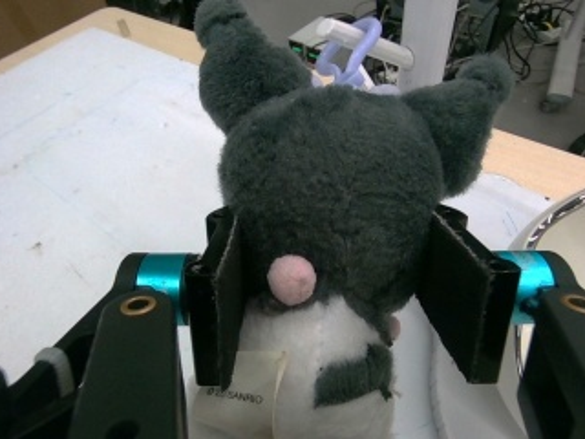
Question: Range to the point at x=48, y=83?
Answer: About 462 mm from the camera.

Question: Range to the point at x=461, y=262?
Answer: About 78 mm from the camera.

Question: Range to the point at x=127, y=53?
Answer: About 484 mm from the camera.

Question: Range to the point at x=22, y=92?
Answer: About 455 mm from the camera.

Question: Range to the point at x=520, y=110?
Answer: About 1367 mm from the camera.

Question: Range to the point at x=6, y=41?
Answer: About 1571 mm from the camera.

